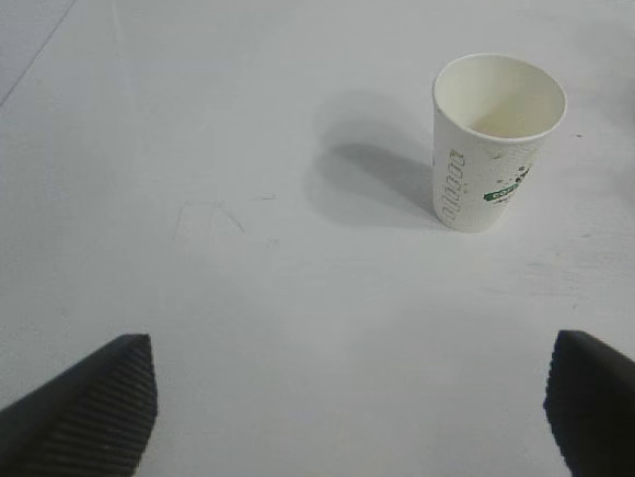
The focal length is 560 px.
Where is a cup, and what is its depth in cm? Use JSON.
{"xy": [497, 104], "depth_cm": 41.5}
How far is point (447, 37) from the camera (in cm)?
60.2
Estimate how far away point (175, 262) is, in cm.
42.1
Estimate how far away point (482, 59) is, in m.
0.389
